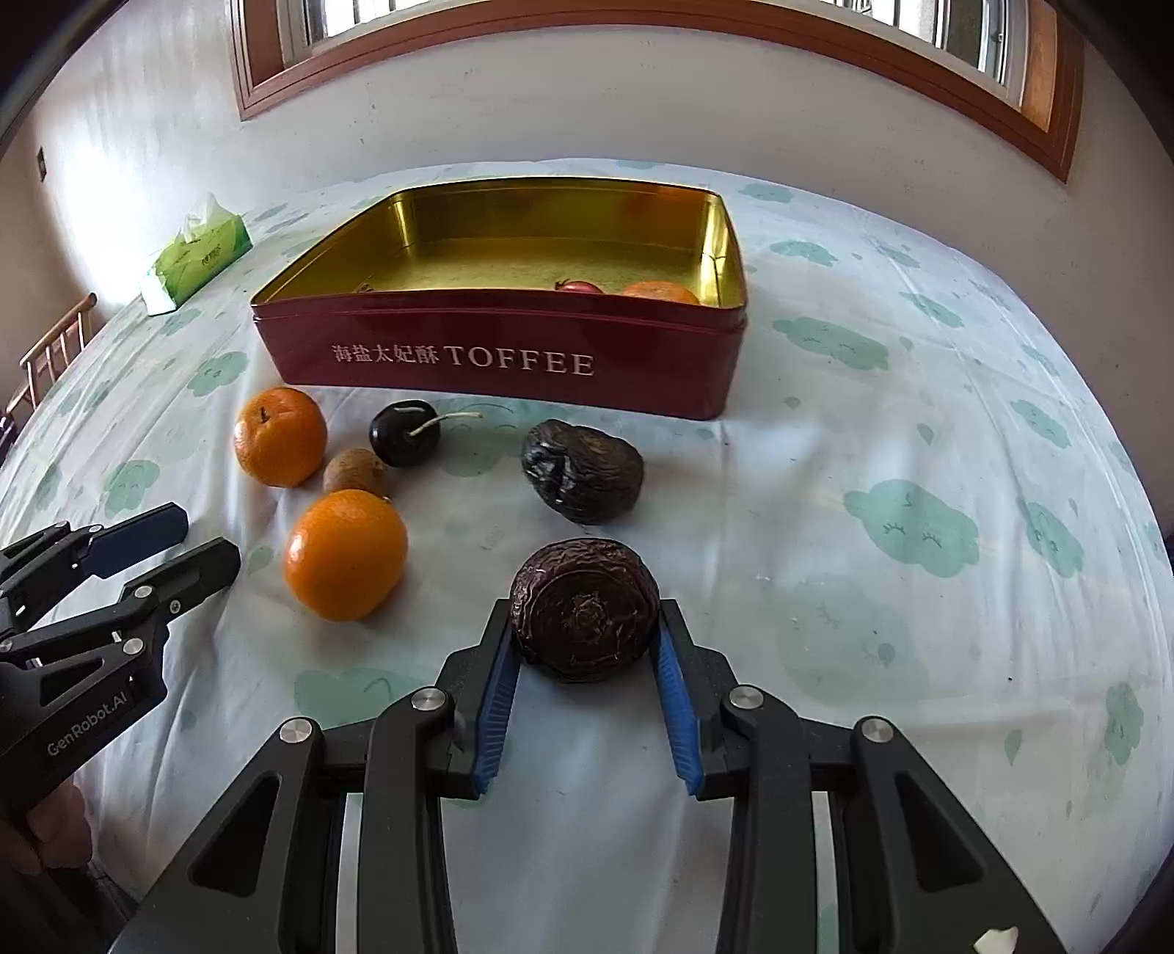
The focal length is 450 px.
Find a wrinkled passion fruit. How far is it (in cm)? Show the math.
Pixel: (582, 472)
Opposite edges: (520, 458), (640, 490)
Apparent span = sqrt((640 - 520)^2 + (490 - 458)^2) = 124 px
Real span: about 3.7 cm
Depth = focal length * real span / apparent span = 450 * 3.7 / 124 = 13.4 cm
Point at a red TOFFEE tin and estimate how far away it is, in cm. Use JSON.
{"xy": [507, 360], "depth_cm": 17.1}
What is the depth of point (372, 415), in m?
0.183
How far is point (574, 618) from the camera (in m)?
0.103
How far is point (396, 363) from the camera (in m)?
0.180
